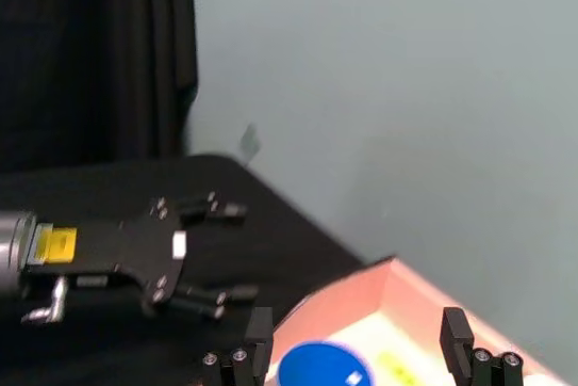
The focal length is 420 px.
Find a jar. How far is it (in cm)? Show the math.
Pixel: (325, 378)
Edges: (276, 382), (369, 368)
Size in the image = sqrt((369 - 276)^2 + (382 - 368)^2) = 94 px
True size ≈ 5.0 cm
Depth = focal length * true size / size in the image = 420 * 5.0 / 94 = 22.3 cm
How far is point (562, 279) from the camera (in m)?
0.385
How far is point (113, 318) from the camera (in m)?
0.411
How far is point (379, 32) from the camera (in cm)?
49.9
